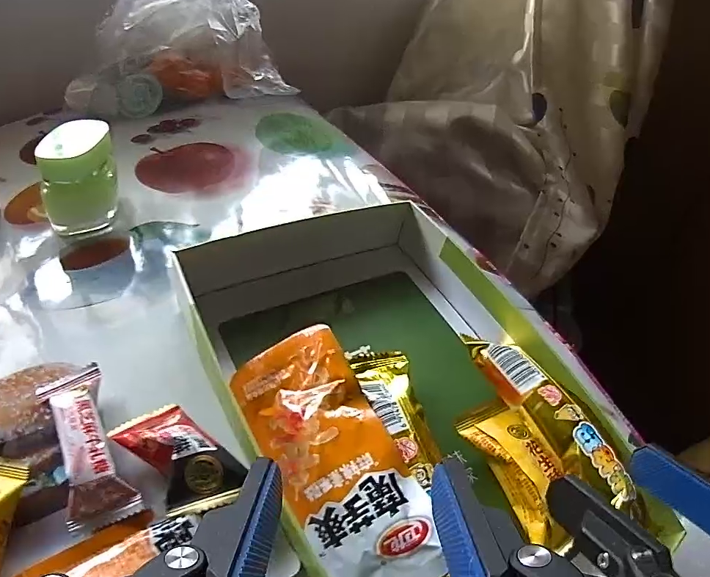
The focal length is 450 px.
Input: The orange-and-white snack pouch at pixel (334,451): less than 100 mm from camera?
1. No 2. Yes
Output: 1
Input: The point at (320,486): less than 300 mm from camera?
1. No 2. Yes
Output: 2
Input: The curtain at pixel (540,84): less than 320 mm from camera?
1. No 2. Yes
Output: 1
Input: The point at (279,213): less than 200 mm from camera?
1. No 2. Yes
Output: 1
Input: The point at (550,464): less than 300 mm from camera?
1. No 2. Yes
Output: 2
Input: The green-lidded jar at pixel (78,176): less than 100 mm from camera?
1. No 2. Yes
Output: 1
